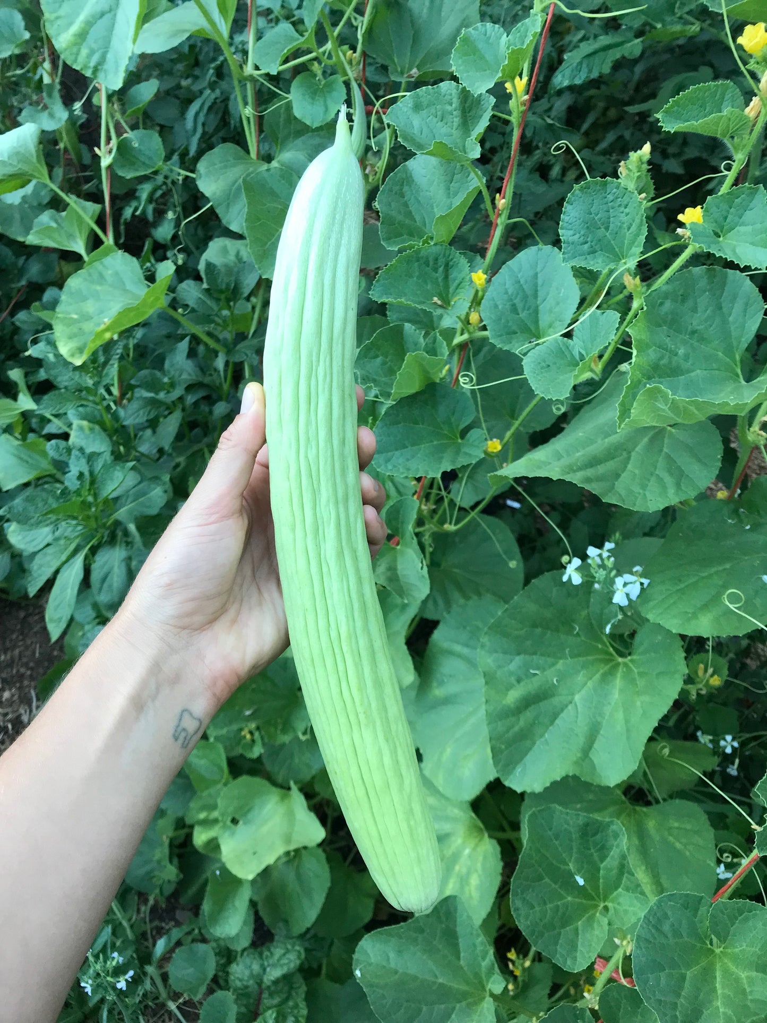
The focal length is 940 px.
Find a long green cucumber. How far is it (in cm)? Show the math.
Pixel: (337, 534)
Edges: (344, 111), (393, 902)
Size in the image = sqrt((393 - 344)^2 + (902 - 111)^2) = 793 px
Physical size ≈ 39.0 cm
Distance from the camera = focal length * physical size / size in the image = 940 * 39.0 / 793 = 46.2 cm
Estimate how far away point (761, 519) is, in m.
0.519
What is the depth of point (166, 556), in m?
0.583
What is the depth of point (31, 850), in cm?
52.2
